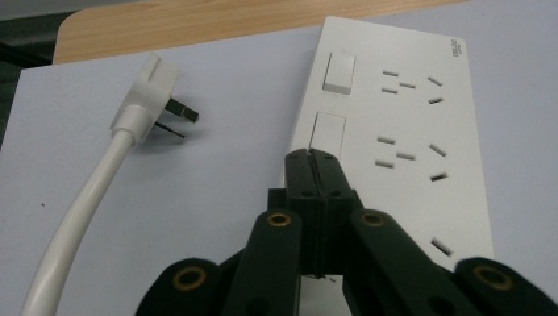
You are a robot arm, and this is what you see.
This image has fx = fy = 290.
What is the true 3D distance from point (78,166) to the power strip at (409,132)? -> 168 mm
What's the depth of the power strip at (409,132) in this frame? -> 133 mm
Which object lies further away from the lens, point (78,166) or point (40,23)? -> point (40,23)
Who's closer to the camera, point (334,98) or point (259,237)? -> point (259,237)
